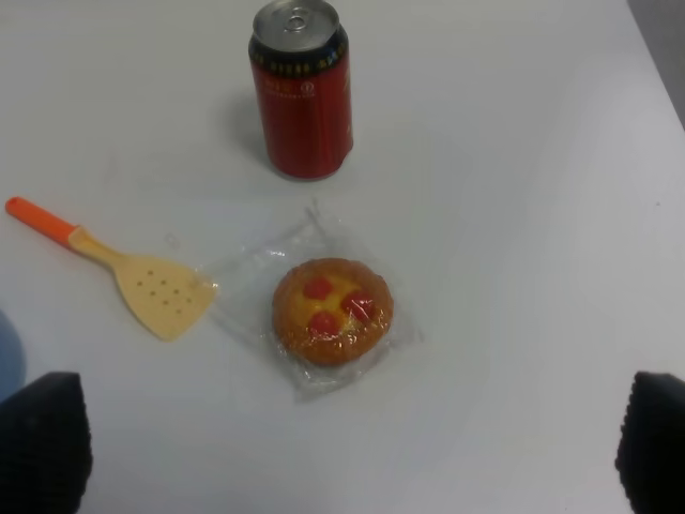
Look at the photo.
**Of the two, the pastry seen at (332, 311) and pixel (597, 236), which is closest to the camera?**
pastry seen at (332, 311)

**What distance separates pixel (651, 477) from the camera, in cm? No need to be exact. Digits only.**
11

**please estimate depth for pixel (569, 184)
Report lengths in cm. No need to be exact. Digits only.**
48

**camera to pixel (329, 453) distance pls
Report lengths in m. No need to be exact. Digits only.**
0.37

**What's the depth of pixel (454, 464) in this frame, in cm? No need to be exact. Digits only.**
36

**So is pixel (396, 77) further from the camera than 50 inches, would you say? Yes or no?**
no

